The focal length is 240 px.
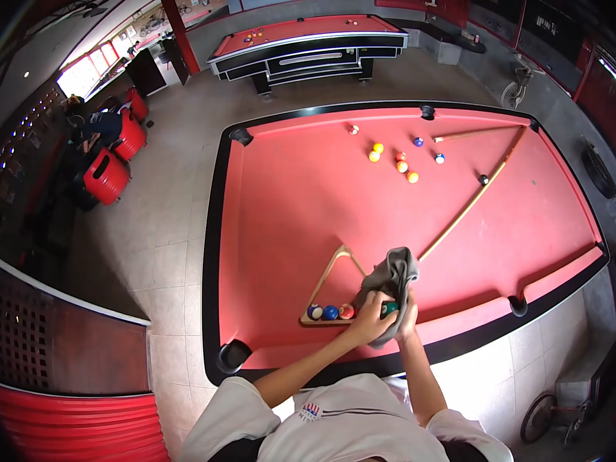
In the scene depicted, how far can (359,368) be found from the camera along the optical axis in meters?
0.549

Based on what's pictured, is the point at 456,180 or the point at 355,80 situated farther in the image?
the point at 355,80

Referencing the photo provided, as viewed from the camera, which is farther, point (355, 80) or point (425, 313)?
point (355, 80)

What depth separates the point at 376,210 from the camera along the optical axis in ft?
2.728

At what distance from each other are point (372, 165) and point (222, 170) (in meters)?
0.643

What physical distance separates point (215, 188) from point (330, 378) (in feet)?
2.713

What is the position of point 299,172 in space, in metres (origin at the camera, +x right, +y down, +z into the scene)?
(-0.034, -0.234, 0.935)

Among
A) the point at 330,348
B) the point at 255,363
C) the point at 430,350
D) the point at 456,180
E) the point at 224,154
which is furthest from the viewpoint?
the point at 224,154

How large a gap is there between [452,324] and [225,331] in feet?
2.335

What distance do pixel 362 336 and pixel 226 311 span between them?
471mm

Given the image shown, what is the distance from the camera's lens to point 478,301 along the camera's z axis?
2.023ft

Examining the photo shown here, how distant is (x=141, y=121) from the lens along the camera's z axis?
254.2cm

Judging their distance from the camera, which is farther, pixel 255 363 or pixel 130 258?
pixel 130 258

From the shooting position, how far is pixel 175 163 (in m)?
2.228

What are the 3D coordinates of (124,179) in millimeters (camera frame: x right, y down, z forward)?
(-2236, -628, 2196)

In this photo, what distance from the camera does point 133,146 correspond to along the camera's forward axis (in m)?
2.356

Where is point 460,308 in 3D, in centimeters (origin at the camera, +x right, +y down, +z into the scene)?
(49.4, 25.2, 62.4)

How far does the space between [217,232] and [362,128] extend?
30.86 inches

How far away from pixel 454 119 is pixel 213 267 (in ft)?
4.262

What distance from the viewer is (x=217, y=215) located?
86.4cm

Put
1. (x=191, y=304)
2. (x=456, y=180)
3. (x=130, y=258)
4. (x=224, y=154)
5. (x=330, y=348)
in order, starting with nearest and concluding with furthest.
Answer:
(x=330, y=348), (x=456, y=180), (x=224, y=154), (x=191, y=304), (x=130, y=258)

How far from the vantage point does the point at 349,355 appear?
1.893ft

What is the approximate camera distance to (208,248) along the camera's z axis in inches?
31.78
